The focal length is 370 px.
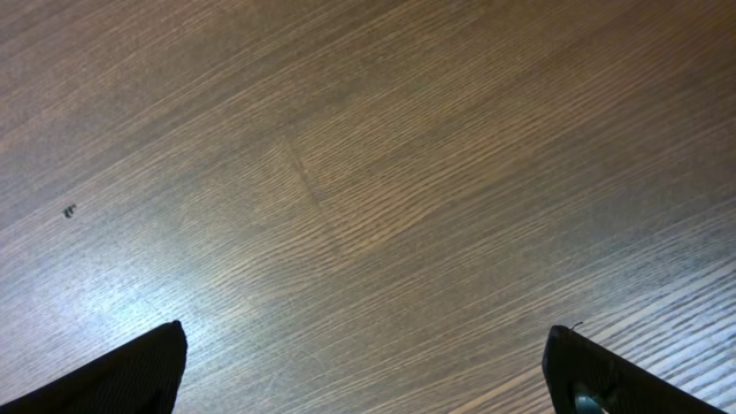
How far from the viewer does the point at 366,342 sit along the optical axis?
252 millimetres

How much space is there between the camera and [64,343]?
272mm

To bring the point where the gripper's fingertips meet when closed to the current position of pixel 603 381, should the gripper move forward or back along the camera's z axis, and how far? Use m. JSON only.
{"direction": "back", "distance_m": 0.023}

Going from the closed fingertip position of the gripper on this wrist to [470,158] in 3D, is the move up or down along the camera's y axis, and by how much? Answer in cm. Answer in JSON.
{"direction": "up", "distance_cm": 6.7}

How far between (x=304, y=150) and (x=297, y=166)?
1.2 centimetres

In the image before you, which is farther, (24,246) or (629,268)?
(24,246)

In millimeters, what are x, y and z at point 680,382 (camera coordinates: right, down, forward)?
(198, 111, 232)

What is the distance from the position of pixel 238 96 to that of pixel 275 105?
0.03 meters

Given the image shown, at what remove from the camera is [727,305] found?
0.23m

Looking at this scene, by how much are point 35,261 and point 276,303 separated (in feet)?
0.62

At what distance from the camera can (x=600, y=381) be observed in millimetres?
73

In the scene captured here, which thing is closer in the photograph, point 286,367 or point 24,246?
point 286,367

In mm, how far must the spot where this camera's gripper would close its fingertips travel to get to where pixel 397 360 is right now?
170

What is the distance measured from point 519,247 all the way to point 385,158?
0.11 meters

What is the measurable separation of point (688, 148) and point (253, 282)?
30.2cm

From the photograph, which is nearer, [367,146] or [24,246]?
[367,146]

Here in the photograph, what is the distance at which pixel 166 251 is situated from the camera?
26.9 centimetres

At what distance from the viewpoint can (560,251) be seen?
0.24m

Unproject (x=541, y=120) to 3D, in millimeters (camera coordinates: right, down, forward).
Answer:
(119, -57, 249)

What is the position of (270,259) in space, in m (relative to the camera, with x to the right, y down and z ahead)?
(-0.066, 0.037, 0.261)

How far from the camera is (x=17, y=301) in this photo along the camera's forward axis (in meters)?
0.28

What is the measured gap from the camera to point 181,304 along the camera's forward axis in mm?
266

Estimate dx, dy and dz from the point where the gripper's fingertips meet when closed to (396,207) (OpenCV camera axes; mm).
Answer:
(22, -34, 160)

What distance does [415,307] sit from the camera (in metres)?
0.25

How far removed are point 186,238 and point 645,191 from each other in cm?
31.4
